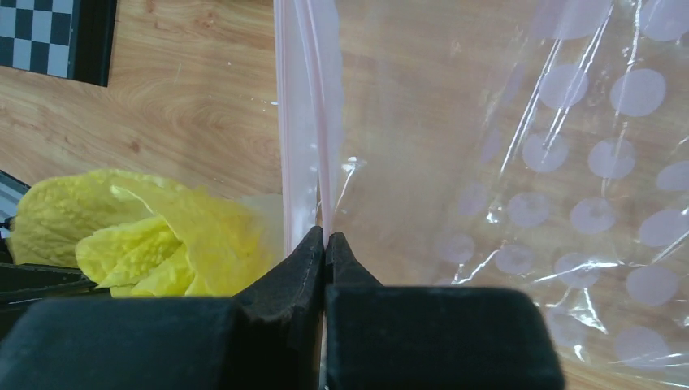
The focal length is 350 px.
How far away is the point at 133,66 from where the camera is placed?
0.41m

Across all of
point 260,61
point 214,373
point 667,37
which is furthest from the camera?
point 260,61

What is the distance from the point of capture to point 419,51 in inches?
11.21

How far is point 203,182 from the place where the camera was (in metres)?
0.38

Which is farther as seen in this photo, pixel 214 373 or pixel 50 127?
pixel 50 127

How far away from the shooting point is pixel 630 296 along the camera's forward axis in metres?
0.24

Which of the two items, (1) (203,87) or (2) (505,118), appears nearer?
(2) (505,118)

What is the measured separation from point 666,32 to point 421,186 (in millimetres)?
188

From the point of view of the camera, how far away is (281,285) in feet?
0.28

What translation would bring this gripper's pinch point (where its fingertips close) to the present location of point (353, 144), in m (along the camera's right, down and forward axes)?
(0.017, -0.061, 0.161)

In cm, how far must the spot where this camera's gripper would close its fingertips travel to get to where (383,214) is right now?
15.9

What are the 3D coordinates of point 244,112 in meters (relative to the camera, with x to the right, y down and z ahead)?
(-0.098, -0.081, 0.352)

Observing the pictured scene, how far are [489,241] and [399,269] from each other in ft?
0.25

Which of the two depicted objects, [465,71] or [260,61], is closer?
[465,71]

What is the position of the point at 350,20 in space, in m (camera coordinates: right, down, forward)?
(0.009, -0.152, 0.306)

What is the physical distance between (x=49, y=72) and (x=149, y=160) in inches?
6.35

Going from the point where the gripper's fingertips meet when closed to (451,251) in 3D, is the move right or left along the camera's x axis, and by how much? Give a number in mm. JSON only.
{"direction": "right", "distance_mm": 96}

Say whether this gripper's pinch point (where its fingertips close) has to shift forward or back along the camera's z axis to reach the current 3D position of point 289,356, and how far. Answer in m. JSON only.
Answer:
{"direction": "back", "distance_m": 0.092}

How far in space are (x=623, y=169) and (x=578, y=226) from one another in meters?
0.05

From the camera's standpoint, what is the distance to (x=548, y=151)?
25.4cm

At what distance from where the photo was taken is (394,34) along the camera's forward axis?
29.2cm

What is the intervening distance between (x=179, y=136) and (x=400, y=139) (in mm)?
246

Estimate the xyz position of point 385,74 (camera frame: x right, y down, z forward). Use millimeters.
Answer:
(38, -101, 296)

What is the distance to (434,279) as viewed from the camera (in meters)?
0.29

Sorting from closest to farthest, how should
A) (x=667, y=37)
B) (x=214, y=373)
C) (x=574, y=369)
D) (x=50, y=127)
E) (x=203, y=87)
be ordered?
(x=214, y=373)
(x=667, y=37)
(x=574, y=369)
(x=203, y=87)
(x=50, y=127)

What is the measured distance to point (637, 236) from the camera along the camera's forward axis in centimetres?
23.7

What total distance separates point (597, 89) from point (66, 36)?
20.76 inches
